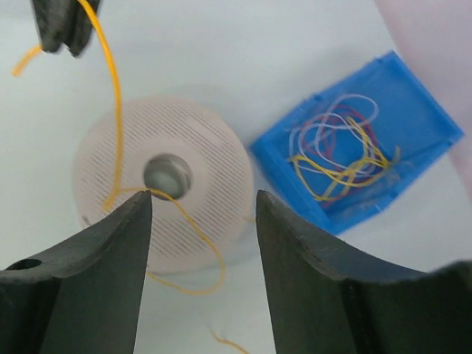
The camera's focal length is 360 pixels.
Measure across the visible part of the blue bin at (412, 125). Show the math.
Actual size ≈ 15.1 cm
Edge pixels: (313, 95), (398, 194)
Size in the image = √((398 − 313)² + (194 − 95)²) = 130 px
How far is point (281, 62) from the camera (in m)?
0.582
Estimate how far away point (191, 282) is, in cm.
41.5
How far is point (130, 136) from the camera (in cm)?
39.1
